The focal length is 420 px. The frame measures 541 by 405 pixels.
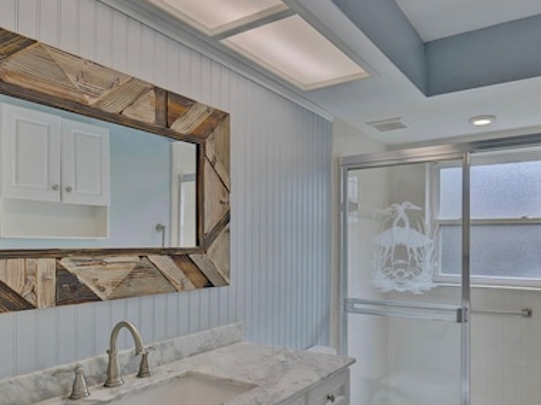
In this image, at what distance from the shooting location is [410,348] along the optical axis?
2450 millimetres

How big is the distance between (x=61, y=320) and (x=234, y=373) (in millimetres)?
538

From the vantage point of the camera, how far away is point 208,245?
1.72m

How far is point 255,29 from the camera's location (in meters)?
1.63

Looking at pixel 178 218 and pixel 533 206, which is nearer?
pixel 178 218

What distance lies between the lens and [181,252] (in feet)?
5.31

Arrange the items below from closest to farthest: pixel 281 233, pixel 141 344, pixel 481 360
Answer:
pixel 141 344 → pixel 281 233 → pixel 481 360

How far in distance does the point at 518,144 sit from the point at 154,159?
5.82 feet

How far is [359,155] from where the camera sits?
2579 millimetres

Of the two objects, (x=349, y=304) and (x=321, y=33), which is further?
(x=349, y=304)

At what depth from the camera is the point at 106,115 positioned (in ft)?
4.71

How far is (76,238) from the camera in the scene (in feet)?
4.41

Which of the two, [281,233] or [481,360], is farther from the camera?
[481,360]

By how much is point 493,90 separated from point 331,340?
1.67 meters

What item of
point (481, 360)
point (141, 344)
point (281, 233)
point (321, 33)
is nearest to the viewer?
point (141, 344)

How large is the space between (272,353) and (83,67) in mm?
1157

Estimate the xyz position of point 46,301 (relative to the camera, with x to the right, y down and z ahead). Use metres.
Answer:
(-0.61, 0.28, 1.25)

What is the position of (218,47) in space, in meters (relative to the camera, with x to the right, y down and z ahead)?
(-0.19, -0.61, 1.78)

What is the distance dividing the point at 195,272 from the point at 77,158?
1.86 feet

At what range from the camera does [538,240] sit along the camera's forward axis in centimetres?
245

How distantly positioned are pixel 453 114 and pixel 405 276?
3.33 ft

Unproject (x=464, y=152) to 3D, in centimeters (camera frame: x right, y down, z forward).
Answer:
(109, -28, 224)

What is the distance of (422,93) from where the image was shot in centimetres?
210
